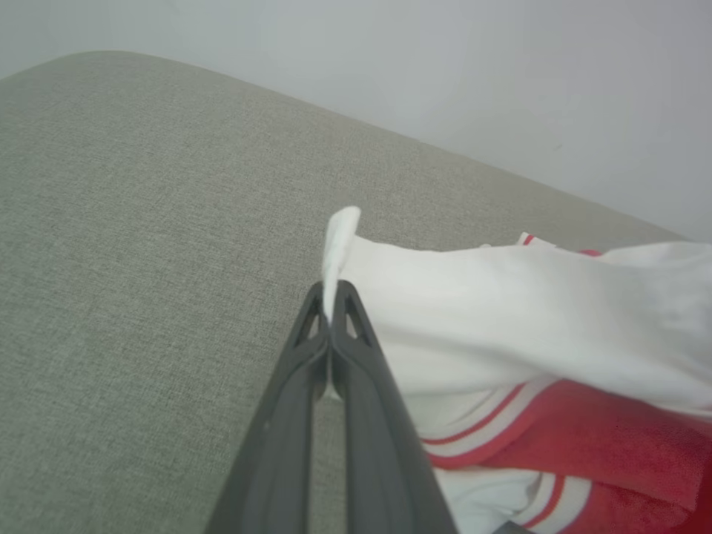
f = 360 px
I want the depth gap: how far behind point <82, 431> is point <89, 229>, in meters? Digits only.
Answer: 0.057
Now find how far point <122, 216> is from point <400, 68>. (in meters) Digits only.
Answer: 0.427
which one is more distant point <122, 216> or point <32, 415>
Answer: point <122, 216>
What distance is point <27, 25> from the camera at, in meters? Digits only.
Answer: 0.494
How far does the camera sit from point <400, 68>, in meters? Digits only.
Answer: 0.497
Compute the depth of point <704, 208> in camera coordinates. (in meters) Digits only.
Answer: 0.575
